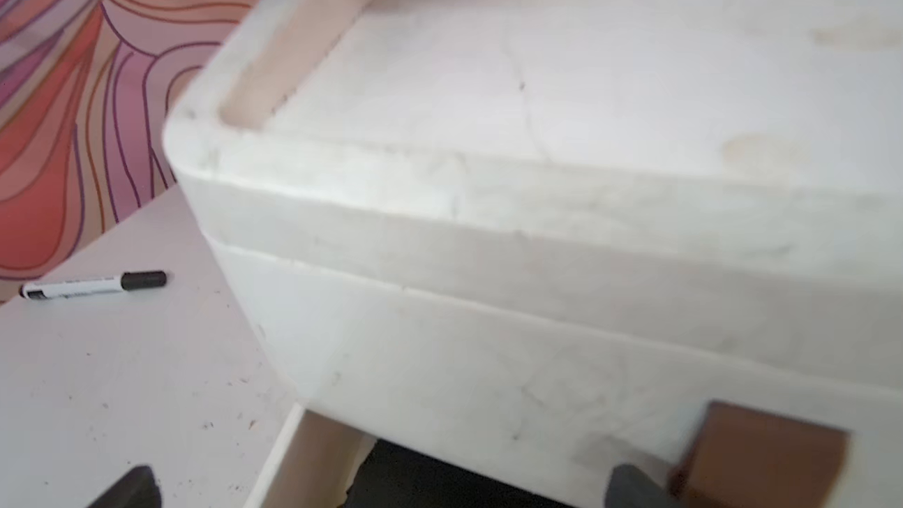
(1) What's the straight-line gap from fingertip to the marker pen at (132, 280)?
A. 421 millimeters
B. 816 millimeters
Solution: A
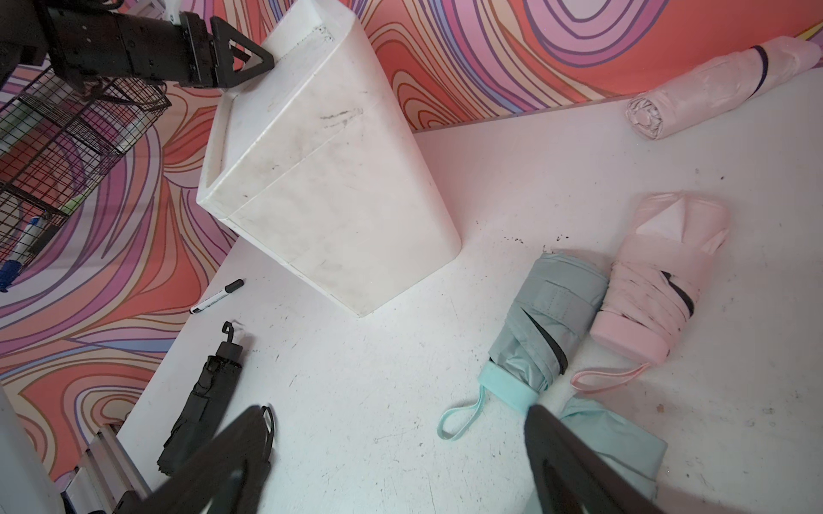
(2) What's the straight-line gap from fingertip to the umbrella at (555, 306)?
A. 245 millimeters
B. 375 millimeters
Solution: A
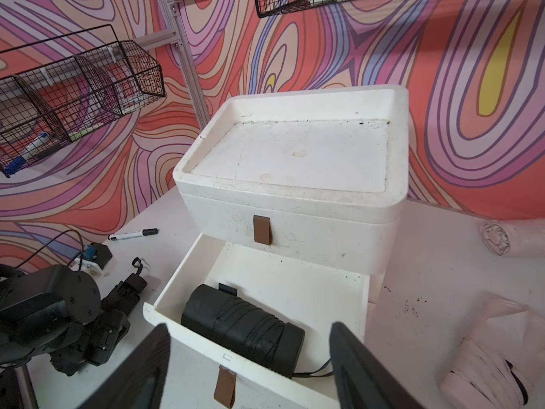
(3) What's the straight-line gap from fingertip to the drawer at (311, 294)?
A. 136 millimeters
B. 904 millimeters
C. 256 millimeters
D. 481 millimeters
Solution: C
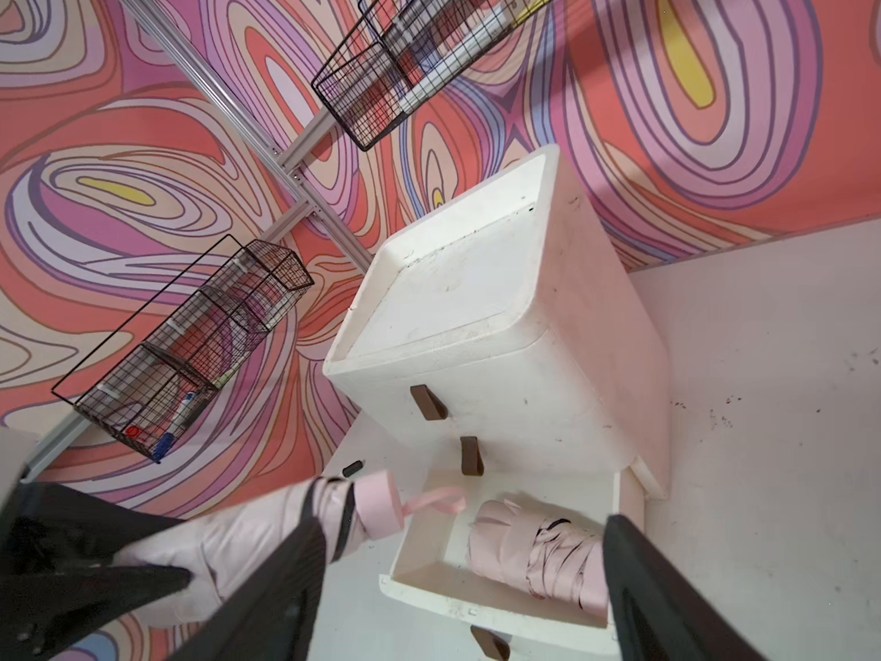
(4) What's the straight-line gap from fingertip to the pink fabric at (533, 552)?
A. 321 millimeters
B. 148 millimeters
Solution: A
